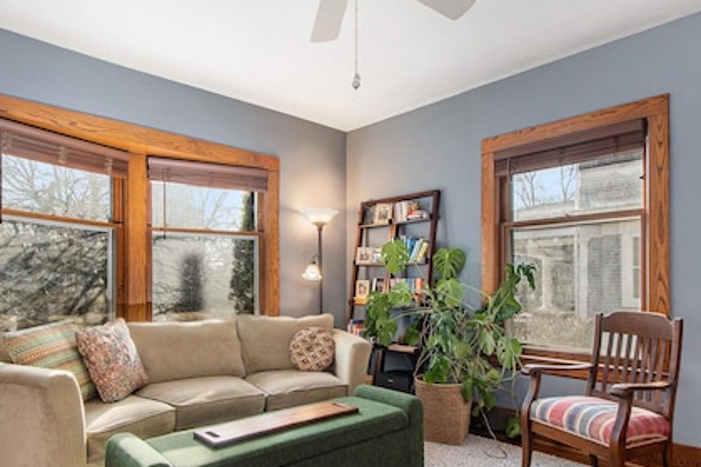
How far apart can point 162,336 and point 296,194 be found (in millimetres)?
1928

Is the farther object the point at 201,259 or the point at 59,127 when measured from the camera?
the point at 201,259

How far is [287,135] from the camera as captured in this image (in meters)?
4.74

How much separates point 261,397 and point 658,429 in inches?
89.5

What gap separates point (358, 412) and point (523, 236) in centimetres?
208

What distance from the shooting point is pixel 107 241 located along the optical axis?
12.4ft

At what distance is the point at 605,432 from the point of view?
2474 mm

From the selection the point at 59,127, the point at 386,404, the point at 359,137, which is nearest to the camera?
the point at 386,404

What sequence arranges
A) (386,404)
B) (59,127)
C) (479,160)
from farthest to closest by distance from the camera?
(479,160), (59,127), (386,404)

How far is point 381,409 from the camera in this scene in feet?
8.74

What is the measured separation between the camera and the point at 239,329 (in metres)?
3.84

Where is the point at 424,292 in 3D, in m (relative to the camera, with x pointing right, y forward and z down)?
(0.61, 4.06, 0.50)

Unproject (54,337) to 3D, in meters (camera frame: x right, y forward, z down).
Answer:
(-1.73, 2.80, 0.61)

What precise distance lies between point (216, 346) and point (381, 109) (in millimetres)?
2597

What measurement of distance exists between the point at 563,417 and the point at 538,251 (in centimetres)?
143

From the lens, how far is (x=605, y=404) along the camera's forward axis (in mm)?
2724

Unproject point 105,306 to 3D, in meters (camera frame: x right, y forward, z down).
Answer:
(-1.88, 3.71, 0.56)

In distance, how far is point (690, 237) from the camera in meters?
2.96

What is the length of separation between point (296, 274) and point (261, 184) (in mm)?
909

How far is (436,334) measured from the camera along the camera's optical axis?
3.77 metres

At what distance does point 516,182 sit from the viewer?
394 centimetres

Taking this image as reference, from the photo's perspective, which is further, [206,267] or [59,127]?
[206,267]

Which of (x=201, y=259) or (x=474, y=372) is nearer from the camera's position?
(x=474, y=372)
